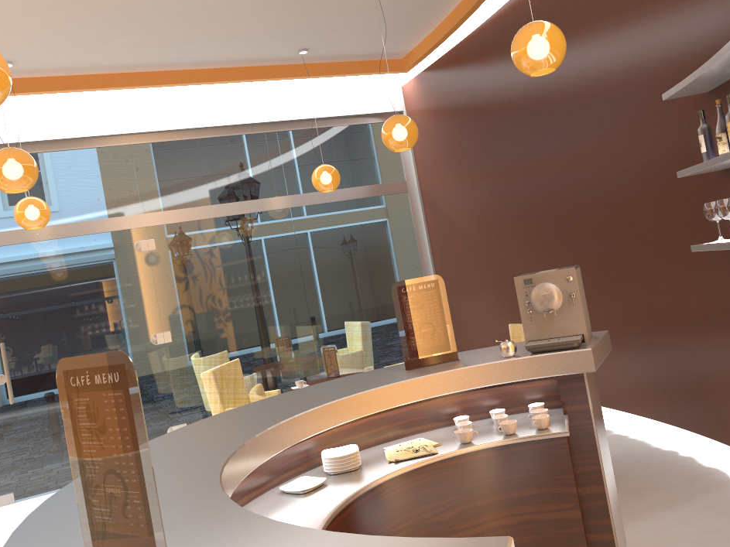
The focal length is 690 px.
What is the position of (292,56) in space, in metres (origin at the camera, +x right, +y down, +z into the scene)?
(-0.77, -2.31, 7.24)

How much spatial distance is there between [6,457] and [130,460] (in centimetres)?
643

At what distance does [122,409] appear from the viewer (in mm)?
1202

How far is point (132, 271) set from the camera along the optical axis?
7220 mm

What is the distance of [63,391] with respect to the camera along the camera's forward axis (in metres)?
1.31

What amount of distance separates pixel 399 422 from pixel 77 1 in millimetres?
4141

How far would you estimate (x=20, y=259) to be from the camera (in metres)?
6.82

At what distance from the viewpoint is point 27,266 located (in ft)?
22.4

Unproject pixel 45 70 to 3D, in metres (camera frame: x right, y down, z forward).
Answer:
(-3.00, -1.91, 6.37)

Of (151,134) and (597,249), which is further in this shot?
(151,134)

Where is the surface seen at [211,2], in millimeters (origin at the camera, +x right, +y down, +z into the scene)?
(-1259, -2224, 5592)

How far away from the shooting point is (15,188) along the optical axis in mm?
4311

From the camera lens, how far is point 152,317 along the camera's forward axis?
23.8ft

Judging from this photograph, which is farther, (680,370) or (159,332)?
(159,332)

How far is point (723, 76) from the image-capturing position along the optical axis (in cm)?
351

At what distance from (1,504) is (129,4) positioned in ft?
15.8

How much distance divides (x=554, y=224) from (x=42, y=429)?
17.4 feet

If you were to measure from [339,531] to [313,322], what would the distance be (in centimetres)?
564

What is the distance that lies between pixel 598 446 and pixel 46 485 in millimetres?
5785

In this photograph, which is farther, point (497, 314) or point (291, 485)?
point (497, 314)

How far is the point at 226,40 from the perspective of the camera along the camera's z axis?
647cm

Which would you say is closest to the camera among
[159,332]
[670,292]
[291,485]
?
[291,485]

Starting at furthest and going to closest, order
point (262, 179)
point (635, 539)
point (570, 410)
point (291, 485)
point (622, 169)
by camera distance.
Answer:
point (262, 179)
point (622, 169)
point (635, 539)
point (570, 410)
point (291, 485)
